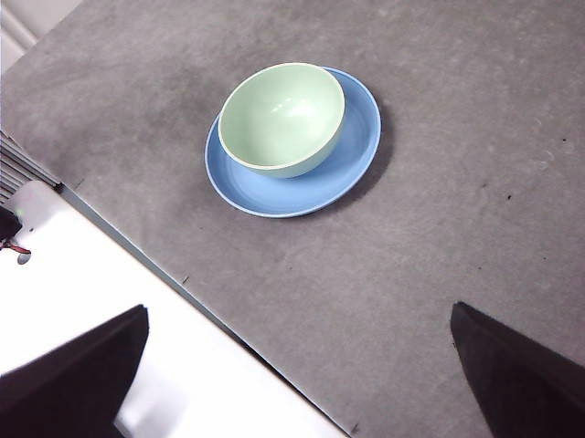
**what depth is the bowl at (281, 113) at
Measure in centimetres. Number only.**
47.6

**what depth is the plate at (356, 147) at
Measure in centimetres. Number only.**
44.4

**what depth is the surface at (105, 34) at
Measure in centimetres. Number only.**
65.7

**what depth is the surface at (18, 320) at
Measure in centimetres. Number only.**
45.5

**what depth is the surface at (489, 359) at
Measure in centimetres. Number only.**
10.0

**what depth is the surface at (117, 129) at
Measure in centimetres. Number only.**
55.5

